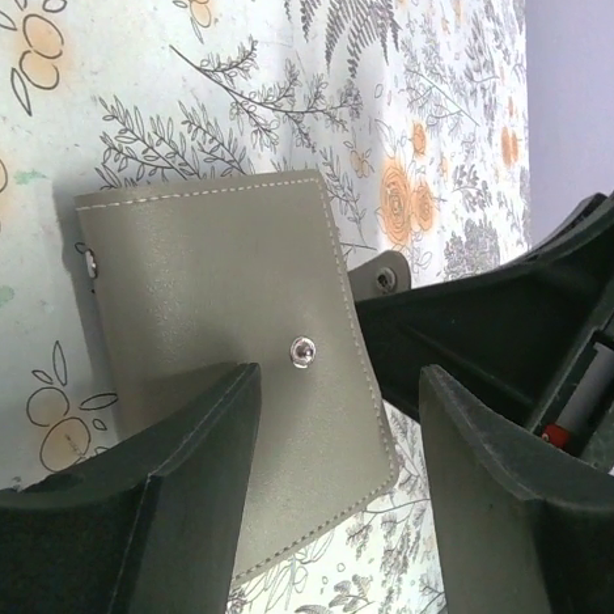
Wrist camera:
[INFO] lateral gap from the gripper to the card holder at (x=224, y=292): left 0.030 meters
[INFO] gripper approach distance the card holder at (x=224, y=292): 0.016 meters
